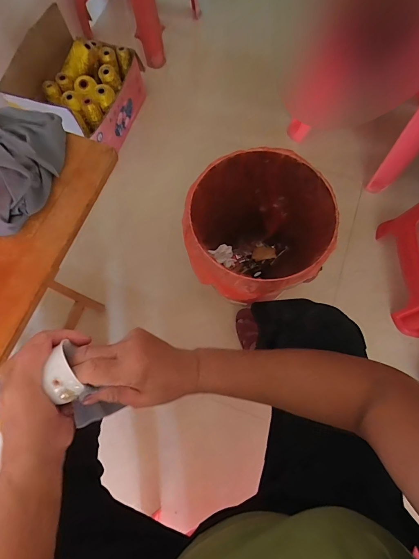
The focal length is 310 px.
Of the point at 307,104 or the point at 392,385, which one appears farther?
the point at 307,104

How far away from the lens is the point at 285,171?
0.72 metres

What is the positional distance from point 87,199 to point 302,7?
129.0 centimetres

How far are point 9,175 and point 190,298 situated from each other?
1.966 feet

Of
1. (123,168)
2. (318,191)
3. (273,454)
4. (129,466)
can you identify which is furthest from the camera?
(123,168)

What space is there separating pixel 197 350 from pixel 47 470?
17.1 centimetres

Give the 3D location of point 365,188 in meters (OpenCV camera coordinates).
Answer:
(0.510, -0.296, 1.011)

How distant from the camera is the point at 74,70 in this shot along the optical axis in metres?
0.94

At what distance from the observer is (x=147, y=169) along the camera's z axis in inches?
53.94

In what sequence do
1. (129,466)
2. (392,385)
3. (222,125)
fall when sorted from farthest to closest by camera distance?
(222,125)
(129,466)
(392,385)

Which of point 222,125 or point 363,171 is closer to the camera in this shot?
point 363,171

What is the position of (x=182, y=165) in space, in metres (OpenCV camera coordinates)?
(-0.116, -0.487, 1.318)

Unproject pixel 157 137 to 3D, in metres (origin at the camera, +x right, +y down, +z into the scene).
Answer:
(-0.217, -0.599, 1.300)

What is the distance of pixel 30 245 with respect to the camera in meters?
0.38

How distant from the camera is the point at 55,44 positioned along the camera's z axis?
0.94 meters

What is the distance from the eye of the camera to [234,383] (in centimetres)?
32.6

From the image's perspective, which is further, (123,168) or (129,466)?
(123,168)

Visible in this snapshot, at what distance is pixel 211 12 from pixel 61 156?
154.8 cm

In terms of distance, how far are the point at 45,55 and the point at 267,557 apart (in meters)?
1.23

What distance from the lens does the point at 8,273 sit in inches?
14.59

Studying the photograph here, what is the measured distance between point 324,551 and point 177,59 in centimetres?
160.9

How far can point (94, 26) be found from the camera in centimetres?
122.4

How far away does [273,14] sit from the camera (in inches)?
50.62
